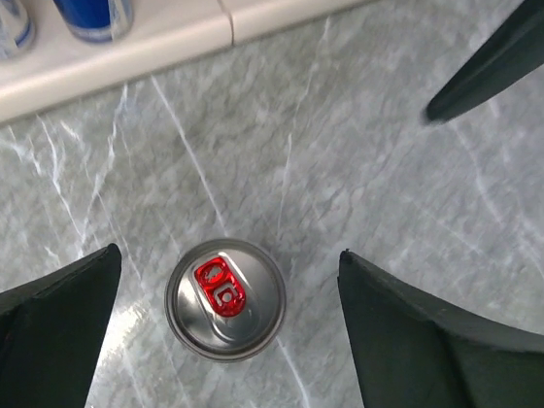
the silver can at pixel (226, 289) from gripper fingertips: 1.7 centimetres
